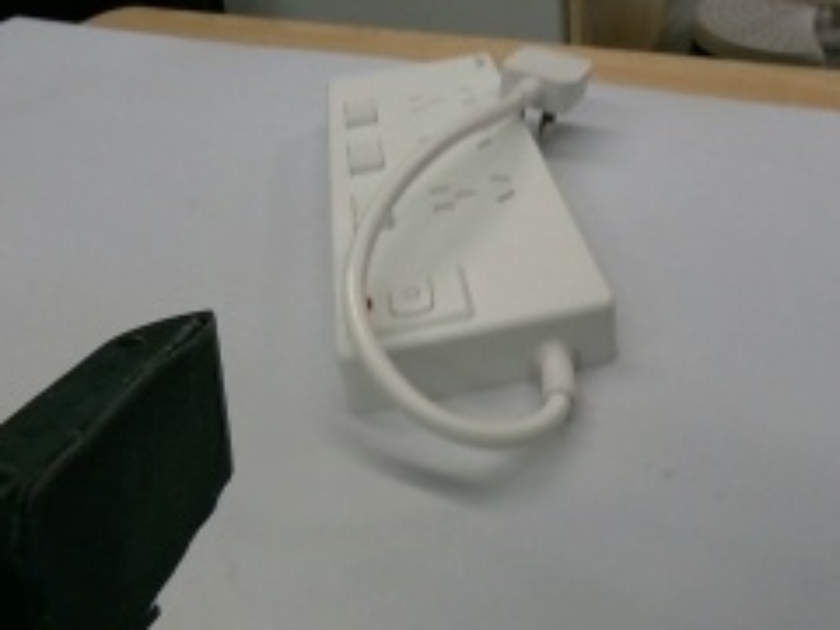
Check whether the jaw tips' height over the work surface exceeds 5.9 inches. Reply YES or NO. NO.
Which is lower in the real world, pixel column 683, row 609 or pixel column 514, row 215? Pixel column 683, row 609.
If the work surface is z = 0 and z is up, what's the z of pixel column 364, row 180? 1.0 inches.
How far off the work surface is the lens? 6.8 inches.
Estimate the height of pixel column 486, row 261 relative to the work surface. 1.0 inches.
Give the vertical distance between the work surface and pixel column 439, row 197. 1.0 inches.
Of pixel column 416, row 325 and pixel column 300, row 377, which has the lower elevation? Pixel column 300, row 377.
